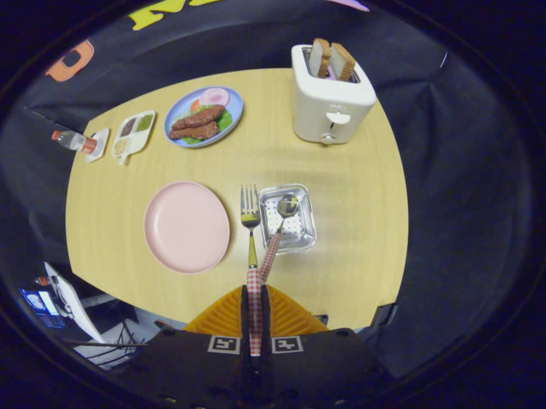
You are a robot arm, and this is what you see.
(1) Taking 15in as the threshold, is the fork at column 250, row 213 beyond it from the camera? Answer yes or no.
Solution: no
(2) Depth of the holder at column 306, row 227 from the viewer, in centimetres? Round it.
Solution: around 32cm
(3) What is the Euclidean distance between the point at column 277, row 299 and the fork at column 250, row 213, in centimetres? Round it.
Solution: around 11cm
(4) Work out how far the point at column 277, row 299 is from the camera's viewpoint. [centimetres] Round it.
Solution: around 11cm
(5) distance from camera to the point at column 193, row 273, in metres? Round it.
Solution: around 0.31m
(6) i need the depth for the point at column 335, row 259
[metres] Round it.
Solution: around 0.33m
